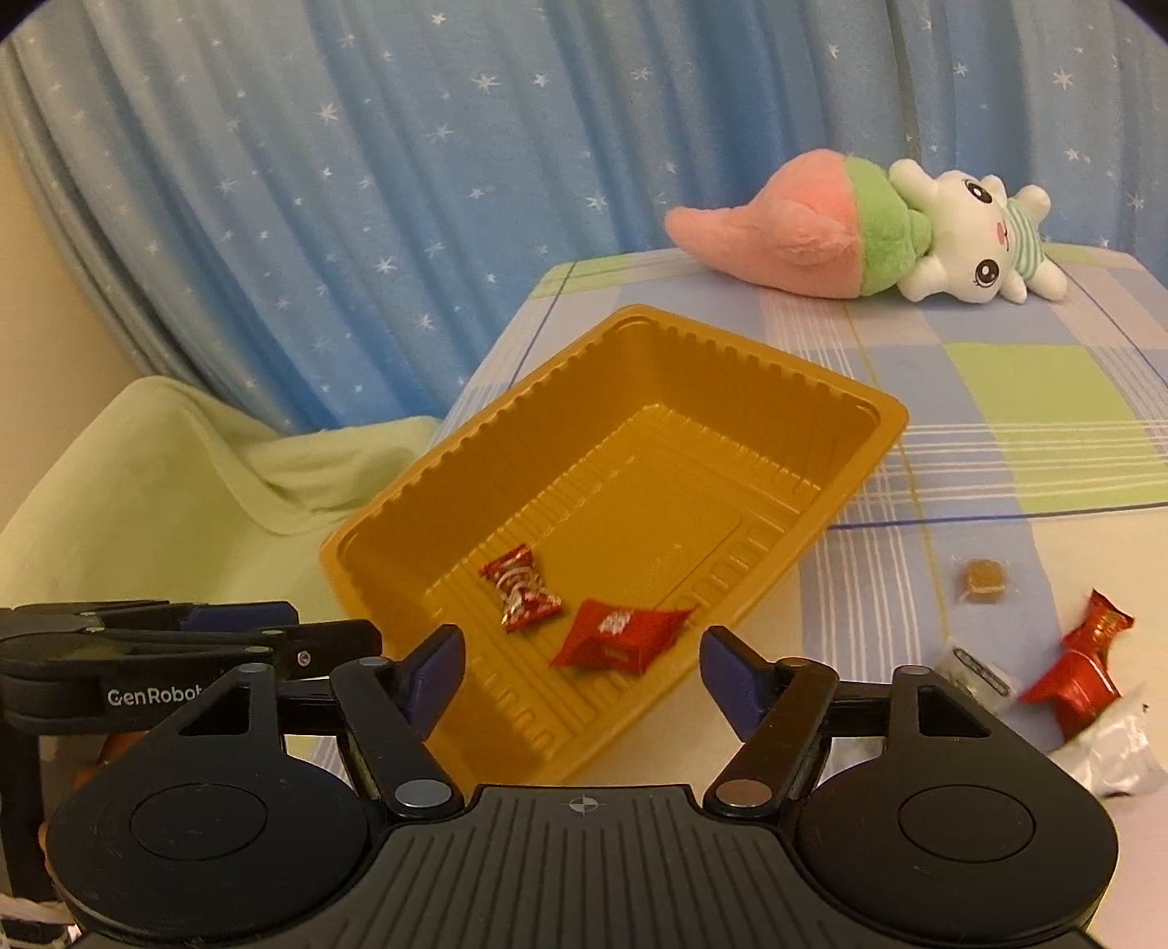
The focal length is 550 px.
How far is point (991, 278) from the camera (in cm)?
33.9
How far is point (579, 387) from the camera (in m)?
0.357
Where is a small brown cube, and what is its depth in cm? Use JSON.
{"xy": [983, 574], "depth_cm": 22.1}
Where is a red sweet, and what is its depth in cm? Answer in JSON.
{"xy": [610, 637], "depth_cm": 24.5}
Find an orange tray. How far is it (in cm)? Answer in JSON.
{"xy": [671, 463], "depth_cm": 34.7}
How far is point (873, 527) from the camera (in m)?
0.274
